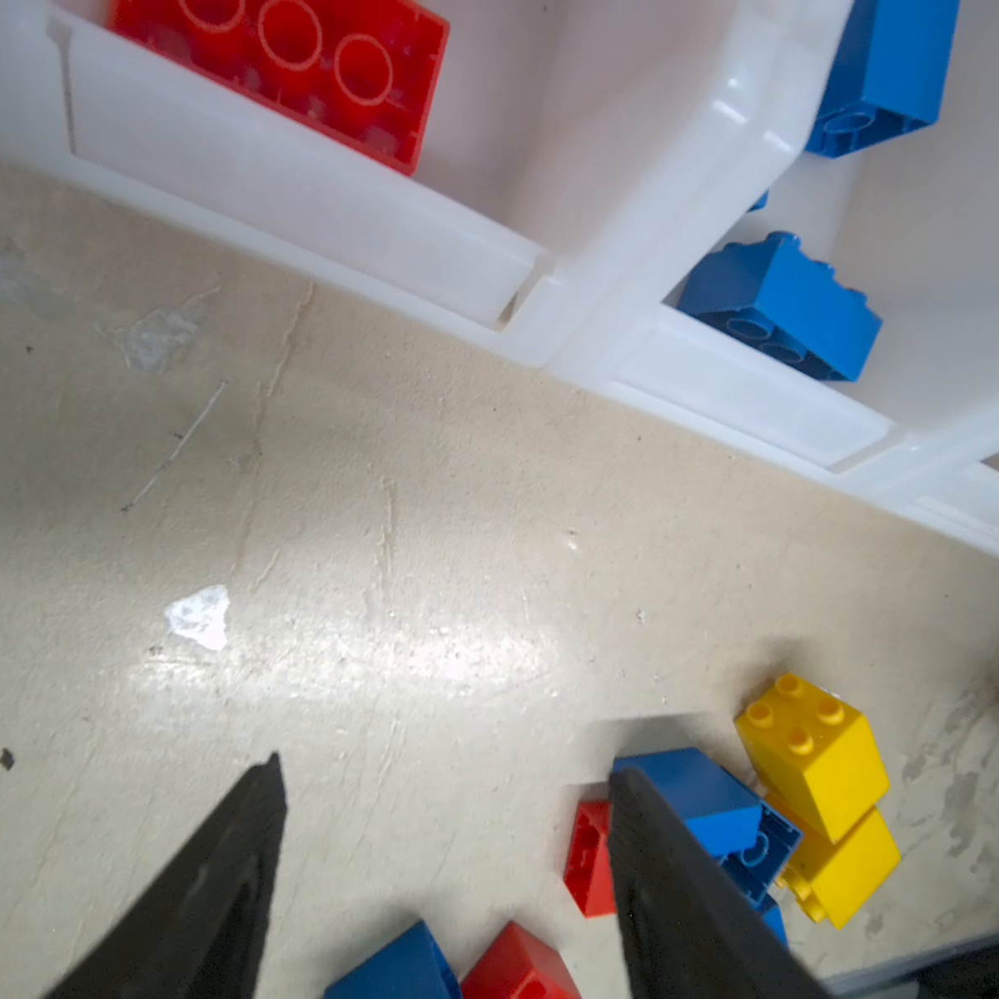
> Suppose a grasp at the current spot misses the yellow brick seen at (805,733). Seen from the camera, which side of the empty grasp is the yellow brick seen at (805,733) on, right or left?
right
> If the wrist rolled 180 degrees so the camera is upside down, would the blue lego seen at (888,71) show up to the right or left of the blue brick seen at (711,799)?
left
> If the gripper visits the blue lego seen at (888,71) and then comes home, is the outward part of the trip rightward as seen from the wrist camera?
yes
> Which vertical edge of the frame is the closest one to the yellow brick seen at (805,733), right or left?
right
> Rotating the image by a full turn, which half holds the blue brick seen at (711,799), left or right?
right
